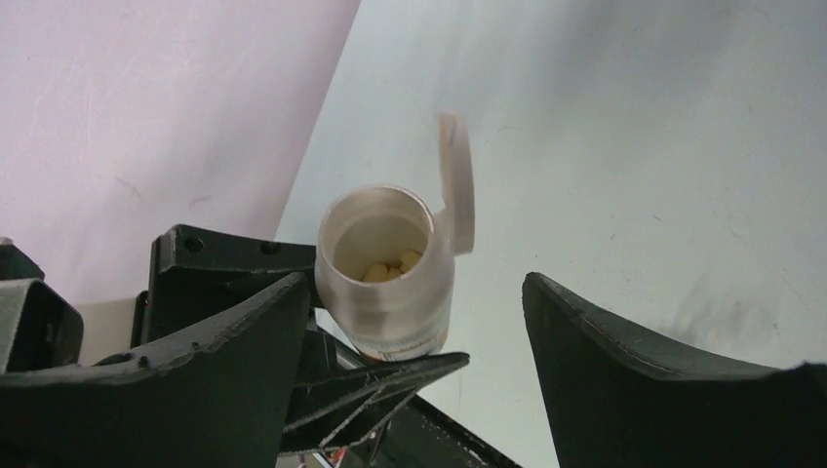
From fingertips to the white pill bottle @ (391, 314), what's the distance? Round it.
About 2 centimeters from the white pill bottle @ (391, 314).
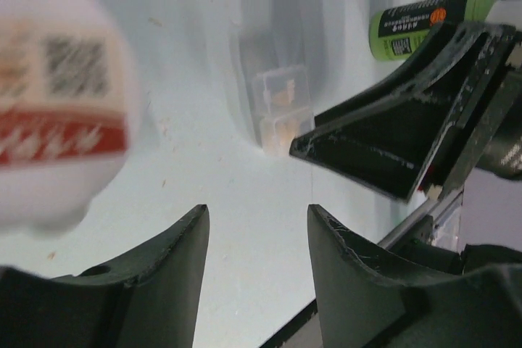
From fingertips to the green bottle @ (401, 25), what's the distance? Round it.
About 24 centimeters from the green bottle @ (401, 25).
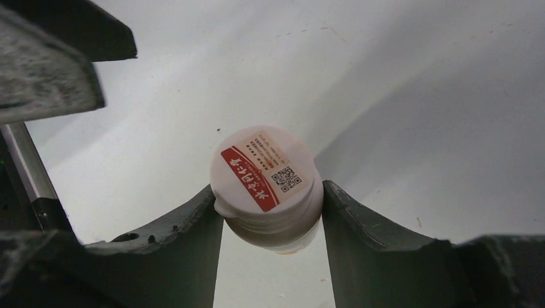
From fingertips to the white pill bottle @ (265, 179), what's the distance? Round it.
About 5 centimeters from the white pill bottle @ (265, 179).
